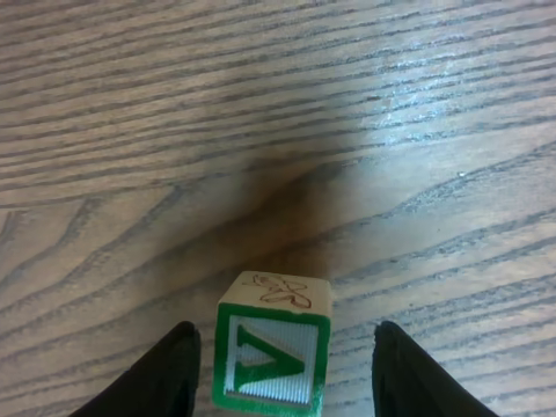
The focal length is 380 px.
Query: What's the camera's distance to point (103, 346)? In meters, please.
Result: 0.136 m
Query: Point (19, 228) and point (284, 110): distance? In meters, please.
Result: 0.104 m
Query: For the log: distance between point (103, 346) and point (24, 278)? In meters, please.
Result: 0.039 m
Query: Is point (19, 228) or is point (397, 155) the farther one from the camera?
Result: Point (19, 228)
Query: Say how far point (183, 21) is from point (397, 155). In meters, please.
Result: 0.080 m
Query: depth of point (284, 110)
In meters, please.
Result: 0.118 m
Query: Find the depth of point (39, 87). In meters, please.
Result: 0.129 m
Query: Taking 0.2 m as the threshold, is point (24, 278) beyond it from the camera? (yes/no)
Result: No
